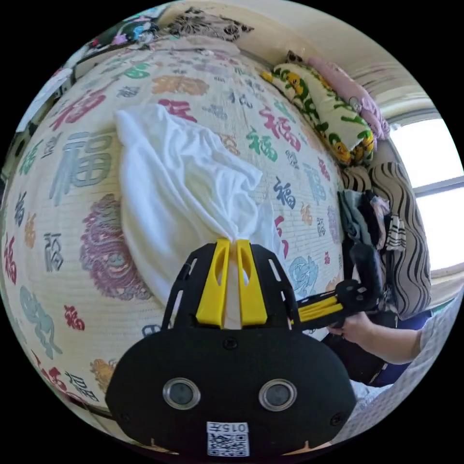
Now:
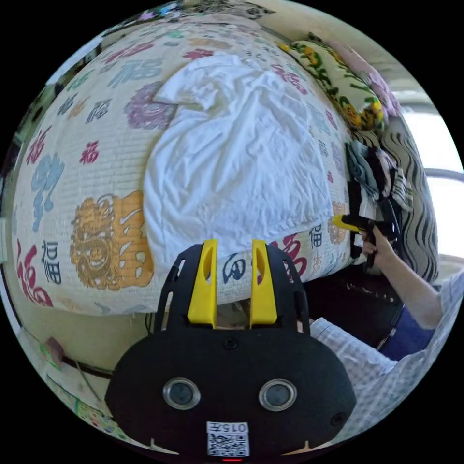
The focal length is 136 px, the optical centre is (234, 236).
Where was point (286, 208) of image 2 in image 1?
hidden
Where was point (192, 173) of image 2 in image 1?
hidden
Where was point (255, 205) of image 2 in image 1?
hidden
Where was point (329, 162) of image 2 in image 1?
[327, 239]
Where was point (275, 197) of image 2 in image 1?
hidden
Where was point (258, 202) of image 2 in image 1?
hidden
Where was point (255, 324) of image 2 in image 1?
on the gripper
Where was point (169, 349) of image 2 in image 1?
on the gripper
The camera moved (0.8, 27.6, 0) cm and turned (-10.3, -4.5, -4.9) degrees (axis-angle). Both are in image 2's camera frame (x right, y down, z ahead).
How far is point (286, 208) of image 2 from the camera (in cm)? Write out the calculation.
Same point in image 1: hidden, so can't triangulate
Depth by eye: about 31.2 cm
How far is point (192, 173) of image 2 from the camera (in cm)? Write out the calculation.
Same point in image 1: hidden, so can't triangulate
Depth by eye: about 23.2 cm
